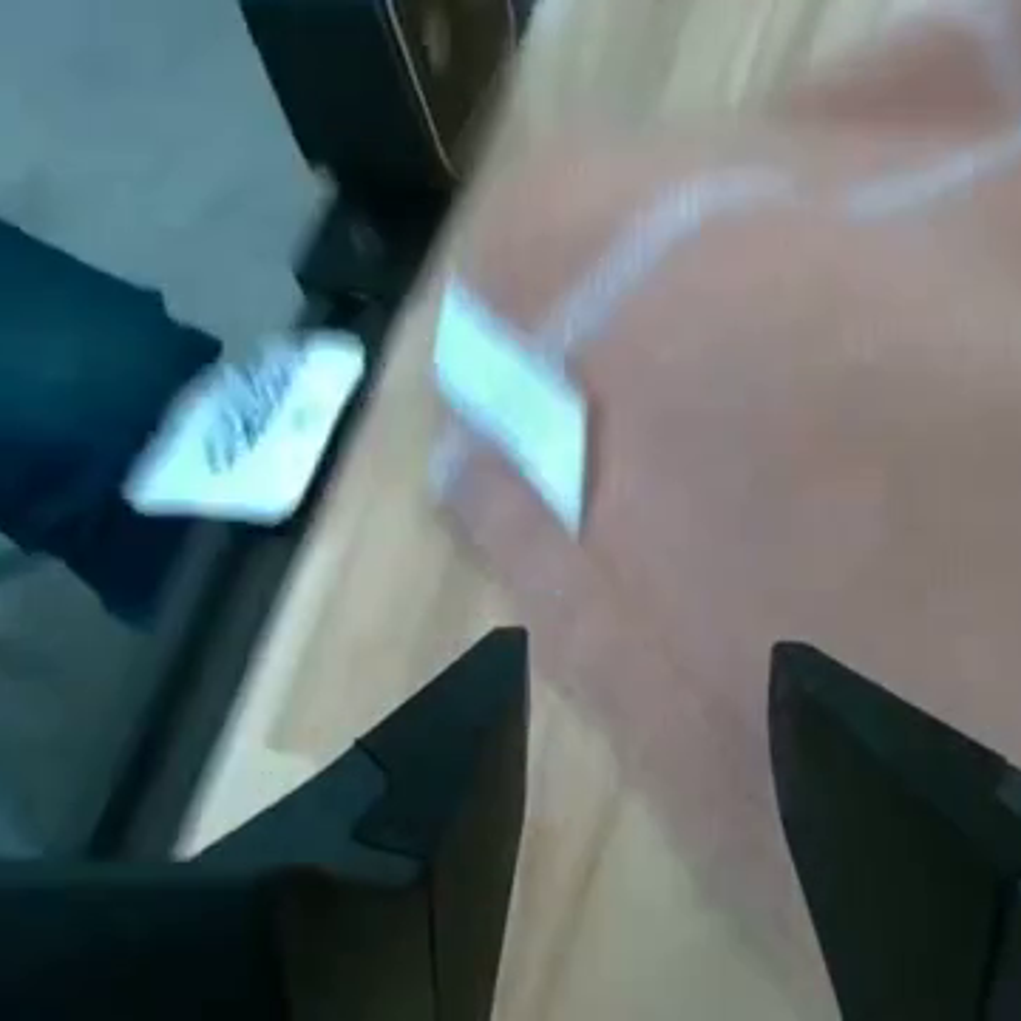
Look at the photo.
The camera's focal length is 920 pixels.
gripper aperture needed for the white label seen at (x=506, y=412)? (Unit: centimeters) Approximately 1.7 cm.
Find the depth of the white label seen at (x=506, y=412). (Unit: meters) Somewhere near 0.161 m.
